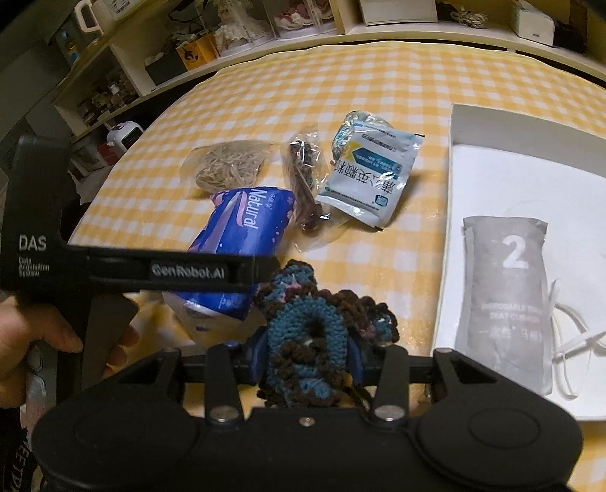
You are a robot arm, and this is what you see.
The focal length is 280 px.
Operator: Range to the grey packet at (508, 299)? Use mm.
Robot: 153 mm.
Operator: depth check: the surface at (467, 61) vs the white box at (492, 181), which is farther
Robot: The surface at (467, 61).
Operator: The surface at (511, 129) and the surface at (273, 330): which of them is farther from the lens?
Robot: The surface at (511, 129).
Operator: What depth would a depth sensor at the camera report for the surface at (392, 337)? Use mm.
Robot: 135 mm.
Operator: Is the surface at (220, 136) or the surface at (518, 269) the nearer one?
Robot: The surface at (518, 269).
